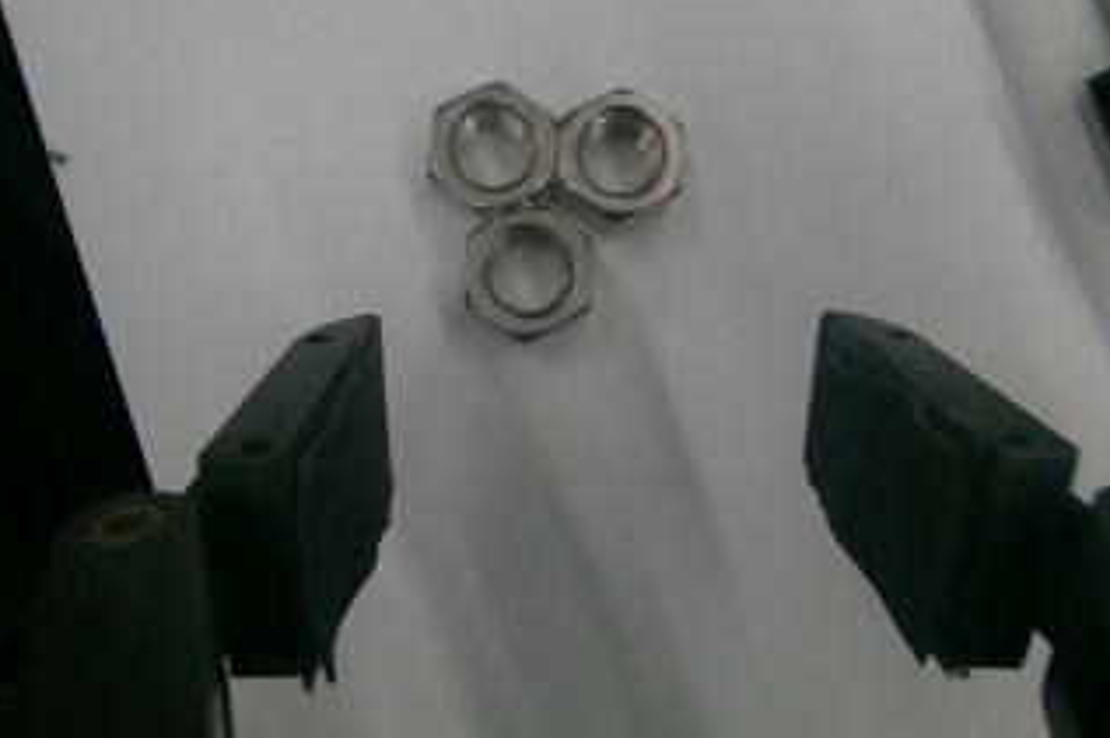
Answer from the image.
The breadth of the steel hex nut seen at column 621, row 117 is about 2.2 cm.
The range from the camera to the steel hex nut seen at column 621, row 117 is 13.0 cm.
